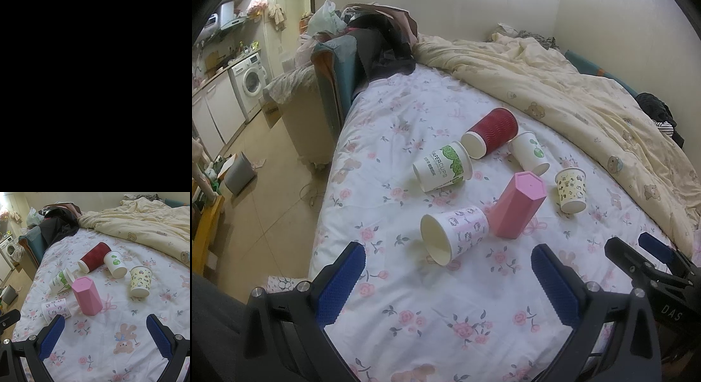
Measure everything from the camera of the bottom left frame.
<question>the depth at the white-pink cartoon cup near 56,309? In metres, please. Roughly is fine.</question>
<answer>0.25 metres.</answer>
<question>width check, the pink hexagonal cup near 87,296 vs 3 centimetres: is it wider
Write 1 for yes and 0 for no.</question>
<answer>1</answer>
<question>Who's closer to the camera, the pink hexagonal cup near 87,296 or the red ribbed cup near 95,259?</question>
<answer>The pink hexagonal cup.</answer>
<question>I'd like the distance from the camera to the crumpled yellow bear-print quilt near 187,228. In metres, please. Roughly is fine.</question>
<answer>0.41 metres.</answer>
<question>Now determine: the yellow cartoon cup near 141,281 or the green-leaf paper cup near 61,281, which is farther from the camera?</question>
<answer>The green-leaf paper cup.</answer>
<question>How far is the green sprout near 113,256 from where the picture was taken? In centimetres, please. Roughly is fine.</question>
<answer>36 centimetres.</answer>
